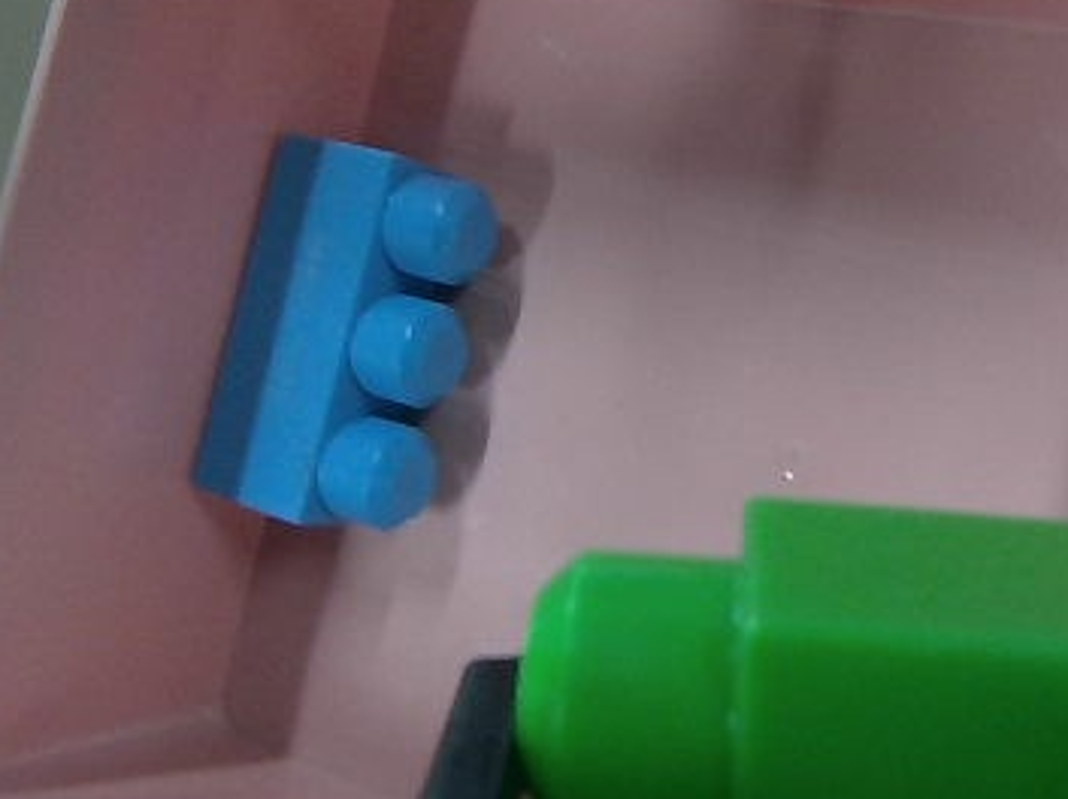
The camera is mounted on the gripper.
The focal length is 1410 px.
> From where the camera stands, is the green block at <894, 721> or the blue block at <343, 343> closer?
The green block.
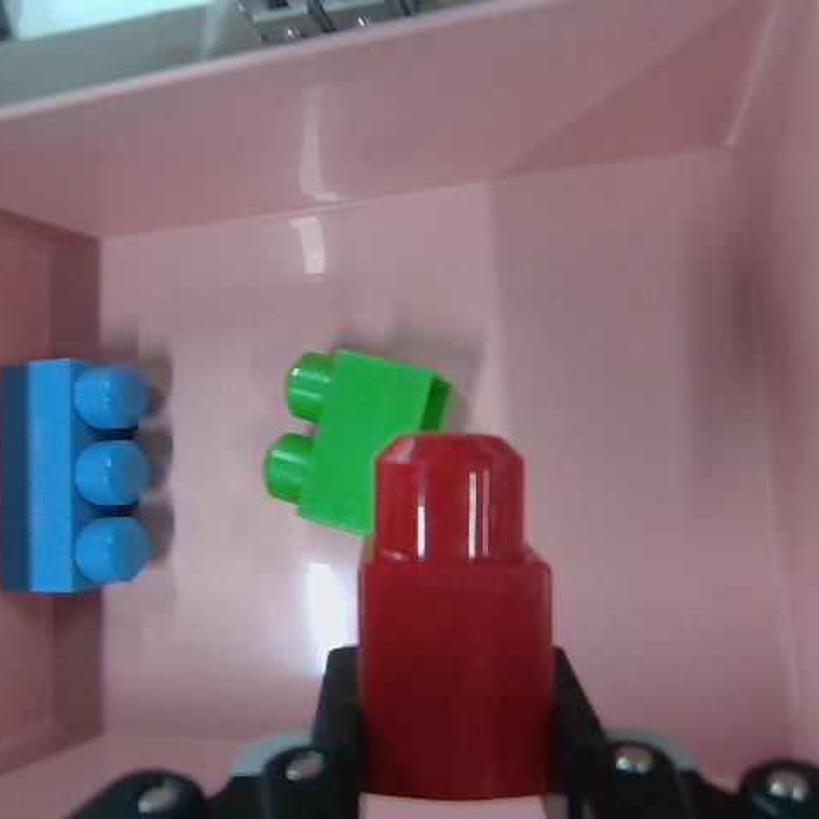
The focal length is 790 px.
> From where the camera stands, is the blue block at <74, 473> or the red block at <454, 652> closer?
The red block.
